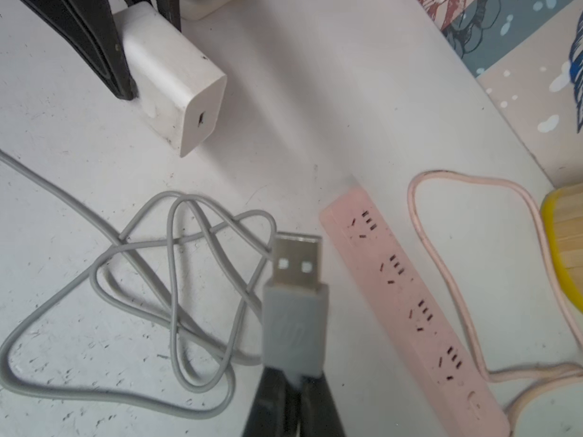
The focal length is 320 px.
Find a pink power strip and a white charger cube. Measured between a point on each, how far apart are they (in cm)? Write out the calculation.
Pink power strip: at (434, 354), depth ~ 25.9 cm
White charger cube: at (179, 78), depth ~ 15.3 cm
Offset across the image ~ 24.5 cm
Depth offset = 25.9 - 15.3 = 10.6 cm
Straight-line distance = sqrt(offset across the image**2 + depth offset**2) = sqrt(24.5**2 + 10.6**2) = 26.7 cm
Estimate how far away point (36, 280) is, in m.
0.203
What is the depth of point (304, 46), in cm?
35.5
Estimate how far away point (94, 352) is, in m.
0.202
